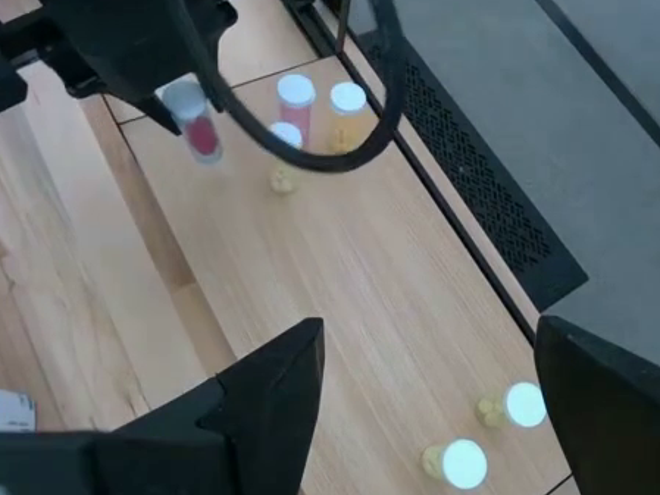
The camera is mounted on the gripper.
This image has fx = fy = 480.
Question: Does the point at 33,187 appear deeper in the image than the point at 418,25?
[A] Yes
[B] No
Answer: [B] No

Question: Depth of the point at 631,156 from the viewer?
[A] 2 ft
[B] 5 ft
Answer: [B] 5 ft

Question: Could you tell me how far apart the point at 613,240 and the point at 194,413 really are?
[A] 18 ft
[B] 5 ft
[C] 10 ft
[D] 34 ft
Answer: [B] 5 ft

Question: How far apart, point to point, are the point at 33,187 and the point at 631,156?
[A] 12 ft
[B] 6 ft
Answer: [B] 6 ft

